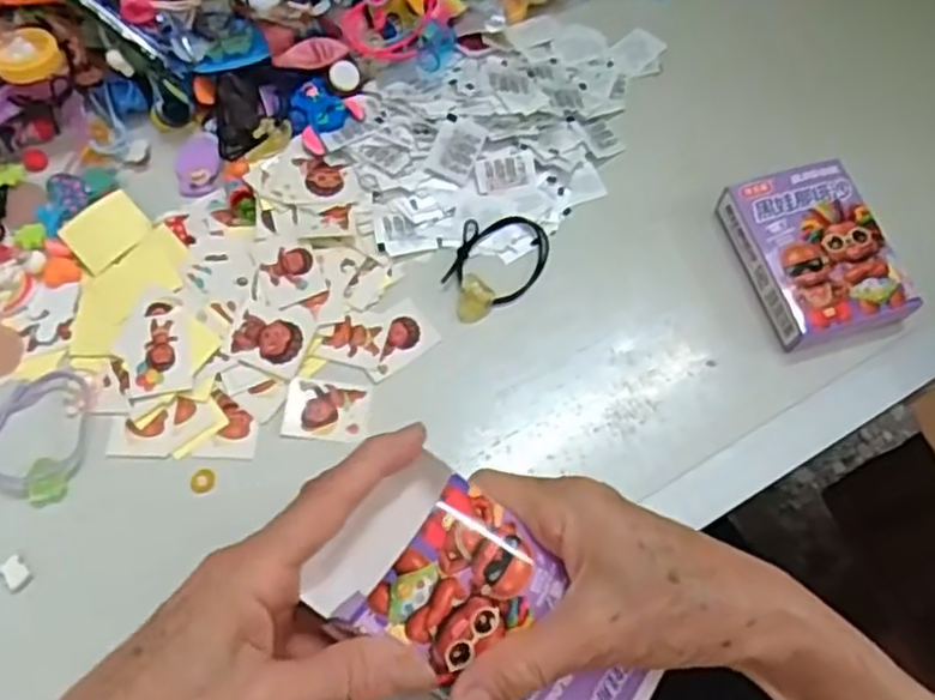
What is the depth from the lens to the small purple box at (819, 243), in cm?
41.7
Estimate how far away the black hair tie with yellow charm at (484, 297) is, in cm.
42.2
